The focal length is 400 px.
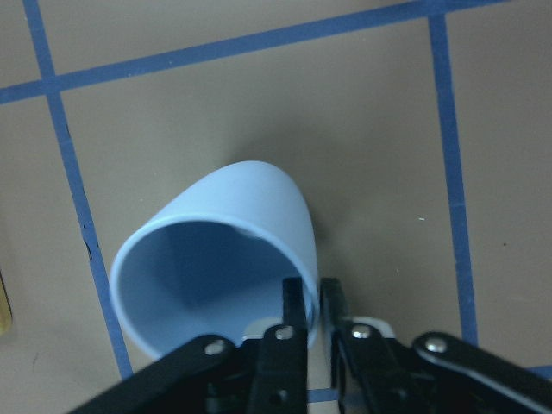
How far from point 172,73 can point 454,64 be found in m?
0.167

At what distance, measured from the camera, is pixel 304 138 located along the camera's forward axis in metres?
0.244

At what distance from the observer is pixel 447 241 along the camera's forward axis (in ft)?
0.810

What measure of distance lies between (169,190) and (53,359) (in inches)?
5.82

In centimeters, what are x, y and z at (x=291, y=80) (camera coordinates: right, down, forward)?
(0.8, -7.7, 24.1)

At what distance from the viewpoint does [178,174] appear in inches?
9.96

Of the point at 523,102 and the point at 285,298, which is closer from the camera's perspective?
the point at 285,298

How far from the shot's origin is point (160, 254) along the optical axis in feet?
0.608

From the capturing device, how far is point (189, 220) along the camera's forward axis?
14.3 cm

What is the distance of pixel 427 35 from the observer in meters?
0.231

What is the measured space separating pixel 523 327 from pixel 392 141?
14.3cm

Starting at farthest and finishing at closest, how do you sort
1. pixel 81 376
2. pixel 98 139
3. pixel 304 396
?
pixel 81 376 > pixel 98 139 > pixel 304 396

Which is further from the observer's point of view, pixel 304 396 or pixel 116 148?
pixel 116 148

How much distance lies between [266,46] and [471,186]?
14.9 cm

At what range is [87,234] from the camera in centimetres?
26.3

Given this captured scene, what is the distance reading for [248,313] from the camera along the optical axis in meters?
0.197

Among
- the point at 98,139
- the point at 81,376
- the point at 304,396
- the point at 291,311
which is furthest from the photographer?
the point at 81,376

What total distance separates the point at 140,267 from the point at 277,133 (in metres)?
0.119

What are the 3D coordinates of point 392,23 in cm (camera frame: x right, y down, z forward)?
(6.6, -10.7, 23.2)

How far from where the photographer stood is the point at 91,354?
275 mm

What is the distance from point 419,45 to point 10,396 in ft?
1.184

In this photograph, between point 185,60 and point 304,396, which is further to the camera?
point 185,60

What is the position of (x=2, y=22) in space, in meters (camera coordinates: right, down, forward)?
(-0.171, -0.115, 0.246)
